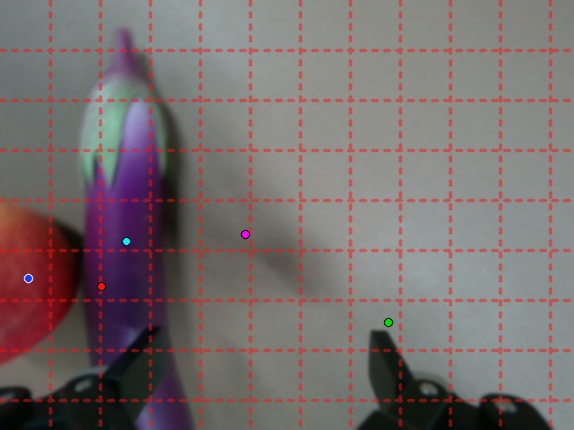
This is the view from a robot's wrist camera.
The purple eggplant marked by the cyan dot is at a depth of 6.1 inches.
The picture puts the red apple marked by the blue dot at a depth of 5.8 inches.
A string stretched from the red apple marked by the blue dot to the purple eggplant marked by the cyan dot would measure 1.7 inches.
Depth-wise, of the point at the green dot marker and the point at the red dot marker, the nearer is the point at the red dot marker.
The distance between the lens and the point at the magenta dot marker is 7.5 inches.
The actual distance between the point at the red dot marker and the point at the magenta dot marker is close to 2.9 inches.
